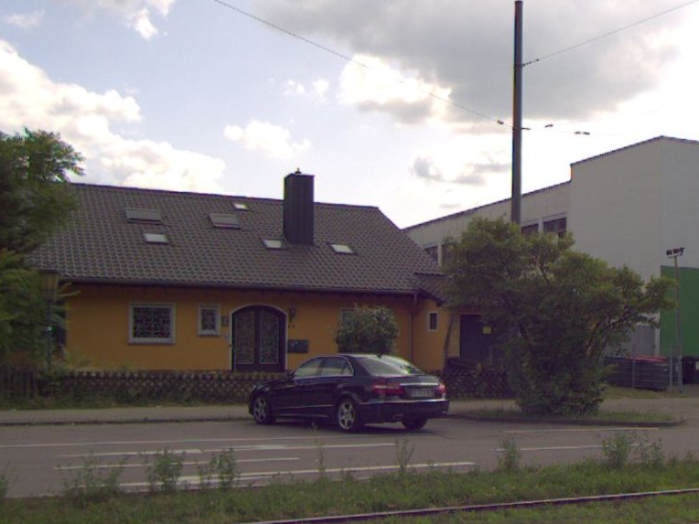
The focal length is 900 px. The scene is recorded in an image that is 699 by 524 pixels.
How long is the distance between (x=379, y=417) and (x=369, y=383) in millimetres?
2807

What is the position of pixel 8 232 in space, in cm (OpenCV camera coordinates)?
(-882, -67, 2521)

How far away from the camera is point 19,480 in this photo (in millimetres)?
9779

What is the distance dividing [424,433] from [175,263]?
670 inches

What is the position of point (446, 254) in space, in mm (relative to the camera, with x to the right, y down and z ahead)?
(2448, -184, 22649)

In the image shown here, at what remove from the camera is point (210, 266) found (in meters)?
30.7

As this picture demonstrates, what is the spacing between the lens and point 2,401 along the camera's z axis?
21.2m

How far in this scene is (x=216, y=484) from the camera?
872 cm

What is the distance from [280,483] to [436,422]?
8758mm

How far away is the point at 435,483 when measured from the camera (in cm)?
878

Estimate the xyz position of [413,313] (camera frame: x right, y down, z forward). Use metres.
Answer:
(2.41, 1.84, 33.41)

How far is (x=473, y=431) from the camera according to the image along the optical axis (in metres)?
15.5

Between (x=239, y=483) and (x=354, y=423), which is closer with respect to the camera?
(x=239, y=483)

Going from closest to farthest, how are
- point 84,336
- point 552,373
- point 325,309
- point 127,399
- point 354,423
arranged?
point 354,423 → point 552,373 → point 127,399 → point 84,336 → point 325,309

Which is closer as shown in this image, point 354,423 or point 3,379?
point 354,423

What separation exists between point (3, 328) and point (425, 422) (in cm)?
1118

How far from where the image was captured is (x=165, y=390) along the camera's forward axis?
22.7 metres

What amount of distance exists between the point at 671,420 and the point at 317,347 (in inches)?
630

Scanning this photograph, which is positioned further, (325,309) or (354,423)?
(325,309)

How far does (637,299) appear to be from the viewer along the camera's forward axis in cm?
2081

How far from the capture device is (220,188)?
39860 mm

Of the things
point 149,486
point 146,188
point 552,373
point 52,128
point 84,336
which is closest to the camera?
point 149,486

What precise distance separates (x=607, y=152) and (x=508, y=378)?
715 inches
